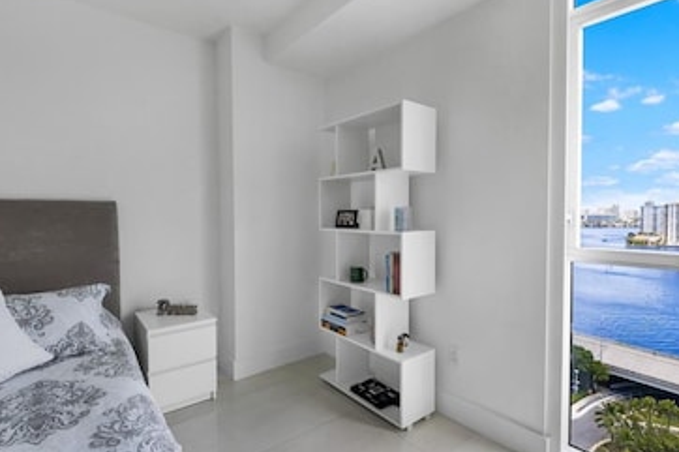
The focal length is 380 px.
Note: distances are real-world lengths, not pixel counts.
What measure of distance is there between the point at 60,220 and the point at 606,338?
305 centimetres

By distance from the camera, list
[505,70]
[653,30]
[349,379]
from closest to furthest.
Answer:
[653,30] → [505,70] → [349,379]

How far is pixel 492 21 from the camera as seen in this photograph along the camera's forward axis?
2.12 meters

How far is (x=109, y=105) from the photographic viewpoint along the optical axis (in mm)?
2538

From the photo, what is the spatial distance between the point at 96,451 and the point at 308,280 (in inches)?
89.0

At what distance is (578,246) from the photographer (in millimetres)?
1913

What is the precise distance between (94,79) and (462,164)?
7.93ft

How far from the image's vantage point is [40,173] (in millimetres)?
2309

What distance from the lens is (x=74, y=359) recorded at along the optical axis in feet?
5.93

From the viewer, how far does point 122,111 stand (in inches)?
102

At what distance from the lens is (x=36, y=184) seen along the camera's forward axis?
2297mm

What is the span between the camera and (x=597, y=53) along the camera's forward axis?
6.09 feet

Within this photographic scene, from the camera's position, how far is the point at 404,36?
2.58 meters

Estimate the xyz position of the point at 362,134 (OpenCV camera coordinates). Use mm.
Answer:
(163, -688, 2875)

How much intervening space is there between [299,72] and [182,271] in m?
1.85

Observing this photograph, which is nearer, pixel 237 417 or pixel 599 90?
pixel 599 90

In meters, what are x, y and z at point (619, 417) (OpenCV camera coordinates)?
(1.33, 0.91, 1.87)

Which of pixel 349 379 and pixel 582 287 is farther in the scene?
pixel 349 379

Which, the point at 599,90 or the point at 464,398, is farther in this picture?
the point at 464,398

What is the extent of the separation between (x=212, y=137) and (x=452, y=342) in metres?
2.27

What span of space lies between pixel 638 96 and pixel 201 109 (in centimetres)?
269

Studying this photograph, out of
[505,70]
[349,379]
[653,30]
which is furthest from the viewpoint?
[349,379]

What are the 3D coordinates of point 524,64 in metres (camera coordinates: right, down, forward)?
(0.94, -0.83, 1.99)
